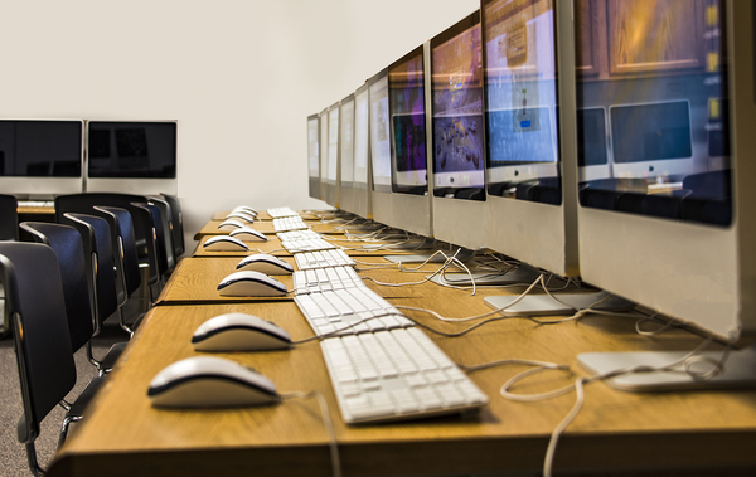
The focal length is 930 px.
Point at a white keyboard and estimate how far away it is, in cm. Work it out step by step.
Location: (396, 378)
Endpoints: (325, 363), (485, 395)
Size in the image = √((485 - 325)² + (395 - 363)²) = 163 px
Physical size ≈ 14.7 cm
Depth = focal length · physical size / size in the image = 930 · 14.7 / 163 = 83.9 cm
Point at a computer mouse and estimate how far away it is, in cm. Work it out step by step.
Location: (209, 385)
Endpoints: (150, 384), (275, 387)
Size in the image = √((275 - 150)² + (387 - 384)²) = 125 px
Physical size ≈ 10.9 cm
Depth = focal length · physical size / size in the image = 930 · 10.9 / 125 = 81.1 cm
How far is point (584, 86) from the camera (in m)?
0.956
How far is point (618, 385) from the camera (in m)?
0.840
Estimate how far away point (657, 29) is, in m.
0.866
